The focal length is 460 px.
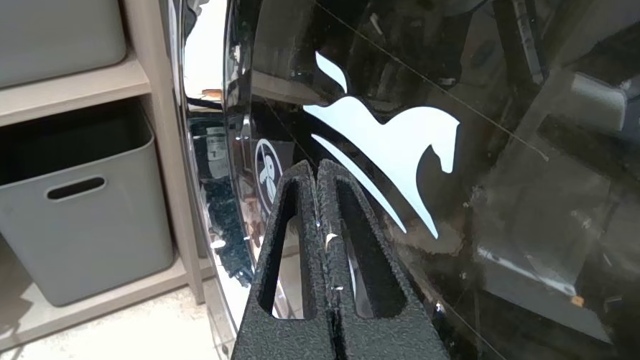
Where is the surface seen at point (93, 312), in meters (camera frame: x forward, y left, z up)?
(0.796, 0.412, -0.239)

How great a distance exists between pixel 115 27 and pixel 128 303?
1.645 ft

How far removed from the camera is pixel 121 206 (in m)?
0.700

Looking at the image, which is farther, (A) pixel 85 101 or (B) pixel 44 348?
(B) pixel 44 348

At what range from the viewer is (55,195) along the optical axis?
628 millimetres

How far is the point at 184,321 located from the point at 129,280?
126 millimetres

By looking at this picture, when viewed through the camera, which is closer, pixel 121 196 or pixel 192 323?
pixel 121 196

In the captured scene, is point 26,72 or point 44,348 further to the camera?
point 44,348

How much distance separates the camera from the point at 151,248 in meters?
0.797

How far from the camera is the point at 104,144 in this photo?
918 millimetres

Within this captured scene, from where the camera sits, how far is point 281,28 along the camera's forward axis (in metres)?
0.237

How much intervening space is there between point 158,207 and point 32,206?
187mm

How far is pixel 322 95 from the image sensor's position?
0.225 metres

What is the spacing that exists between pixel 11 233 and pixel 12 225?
0.016 metres

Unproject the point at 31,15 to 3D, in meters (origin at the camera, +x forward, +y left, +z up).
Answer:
(0.518, 0.340, 0.194)

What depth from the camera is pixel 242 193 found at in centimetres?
35.8

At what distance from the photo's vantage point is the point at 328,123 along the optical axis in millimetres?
223
